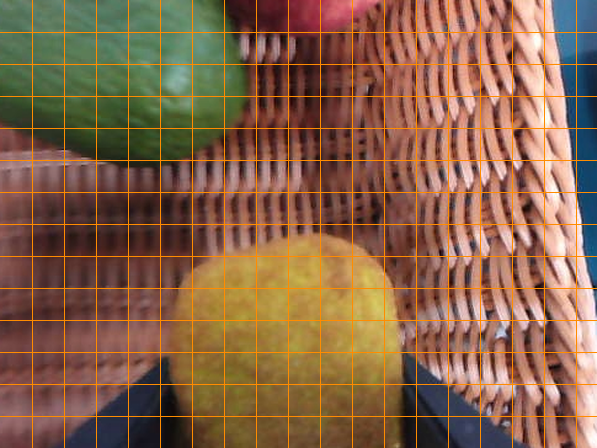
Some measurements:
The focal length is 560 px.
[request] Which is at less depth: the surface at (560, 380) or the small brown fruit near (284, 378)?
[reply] the small brown fruit near (284, 378)
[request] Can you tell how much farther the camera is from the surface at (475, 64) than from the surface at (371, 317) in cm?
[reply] 6.2 centimeters
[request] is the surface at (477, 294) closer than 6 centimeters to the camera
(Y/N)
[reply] N
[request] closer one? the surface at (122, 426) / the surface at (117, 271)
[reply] the surface at (122, 426)
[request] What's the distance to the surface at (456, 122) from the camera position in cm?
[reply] 16.3 centimeters
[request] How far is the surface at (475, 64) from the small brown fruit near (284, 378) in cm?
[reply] 11.0 centimeters
